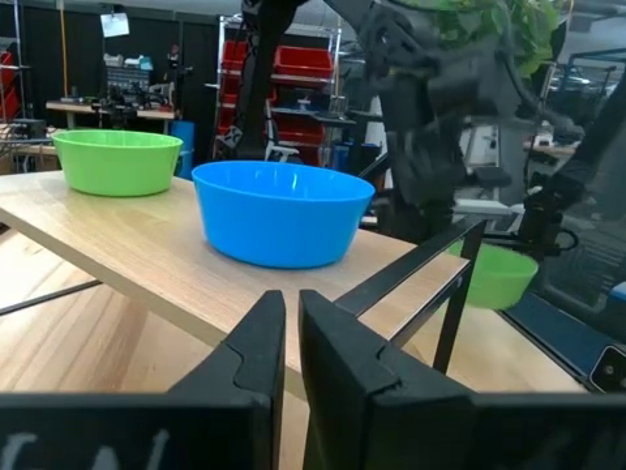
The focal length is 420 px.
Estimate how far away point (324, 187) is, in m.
0.320
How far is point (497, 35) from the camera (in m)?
0.503
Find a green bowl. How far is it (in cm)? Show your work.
Location: (116, 162)
Edge pixels: (60, 161), (175, 166)
Apparent size = √((175 - 60)² + (166 - 161)²) = 115 px
Physical size ≈ 10.1 cm
Depth = focal length · physical size / apparent size = 420 · 10.1 / 115 = 36.9 cm
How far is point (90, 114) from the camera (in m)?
3.538
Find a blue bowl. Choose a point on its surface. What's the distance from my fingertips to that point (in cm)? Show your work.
Where the fingertips would meet: pixel (294, 313), depth ≈ 11.0 cm
Blue bowl: pixel (282, 209), depth ≈ 22.8 cm
Ahead = object depth - fingertip depth = 22.8 - 11.0 = 11.8 cm
Right of the fingertips ≈ 0.4 cm
Down from the fingertips ≈ -3.5 cm
Straight-line distance = √(ahead² + right² + down²) = √(11.8² + 0.4² + (-3.5)²) = 12.3 cm
